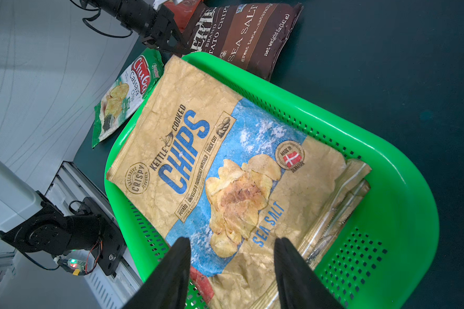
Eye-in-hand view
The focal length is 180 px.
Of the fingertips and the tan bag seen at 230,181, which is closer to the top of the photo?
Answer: The tan bag seen at 230,181.
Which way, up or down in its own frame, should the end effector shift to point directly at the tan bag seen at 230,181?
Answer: Down.
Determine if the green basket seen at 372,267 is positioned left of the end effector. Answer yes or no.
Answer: No.
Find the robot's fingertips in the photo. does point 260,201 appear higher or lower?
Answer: Higher.
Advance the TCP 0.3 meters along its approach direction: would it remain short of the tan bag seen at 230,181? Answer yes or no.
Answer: No.
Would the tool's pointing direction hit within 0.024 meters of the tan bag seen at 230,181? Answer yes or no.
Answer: No.
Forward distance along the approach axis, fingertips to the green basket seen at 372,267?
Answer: 0.029 meters.
